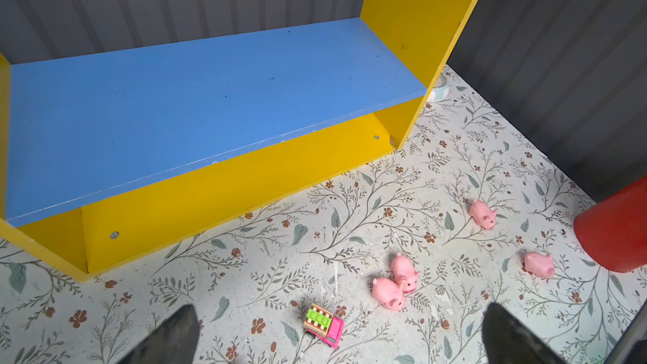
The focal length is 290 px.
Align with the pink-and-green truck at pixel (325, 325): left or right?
left
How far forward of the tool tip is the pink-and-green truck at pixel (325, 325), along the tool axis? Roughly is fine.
15 cm
